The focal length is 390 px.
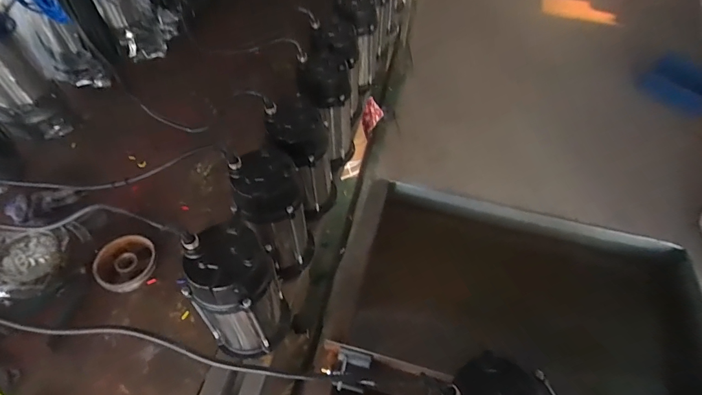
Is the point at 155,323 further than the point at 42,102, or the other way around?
the point at 42,102

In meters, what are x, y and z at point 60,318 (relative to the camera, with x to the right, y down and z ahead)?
(-0.556, 0.233, 0.739)

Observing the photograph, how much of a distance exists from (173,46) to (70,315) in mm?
932

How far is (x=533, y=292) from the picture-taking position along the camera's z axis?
1001mm

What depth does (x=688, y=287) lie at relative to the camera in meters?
0.855

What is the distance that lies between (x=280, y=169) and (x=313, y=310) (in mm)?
1217

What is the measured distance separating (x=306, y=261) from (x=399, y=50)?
2.087 metres

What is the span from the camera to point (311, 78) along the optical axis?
816mm

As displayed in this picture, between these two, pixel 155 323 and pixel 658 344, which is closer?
pixel 155 323

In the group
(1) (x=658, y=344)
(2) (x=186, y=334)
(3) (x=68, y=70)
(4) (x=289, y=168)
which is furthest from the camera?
(3) (x=68, y=70)

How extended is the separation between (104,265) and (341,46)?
0.705 metres

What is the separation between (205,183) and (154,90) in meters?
0.446

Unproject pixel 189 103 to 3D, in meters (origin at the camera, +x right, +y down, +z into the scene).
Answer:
(-0.488, -0.282, 1.164)

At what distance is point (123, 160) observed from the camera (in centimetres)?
108.7

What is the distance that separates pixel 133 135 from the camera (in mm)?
1161

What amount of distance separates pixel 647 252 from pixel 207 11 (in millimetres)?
1502

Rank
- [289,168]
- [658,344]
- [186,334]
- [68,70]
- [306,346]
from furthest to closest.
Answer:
[306,346] > [68,70] > [658,344] > [186,334] > [289,168]

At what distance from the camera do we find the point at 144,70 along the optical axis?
124.0cm

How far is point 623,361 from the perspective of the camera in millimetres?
923

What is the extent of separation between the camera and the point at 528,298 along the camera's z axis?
1005 mm

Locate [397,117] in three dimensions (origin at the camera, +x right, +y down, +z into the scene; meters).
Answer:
(0.291, -0.496, 2.390)

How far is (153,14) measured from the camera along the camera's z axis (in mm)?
1222

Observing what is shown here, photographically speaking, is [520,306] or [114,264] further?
[520,306]
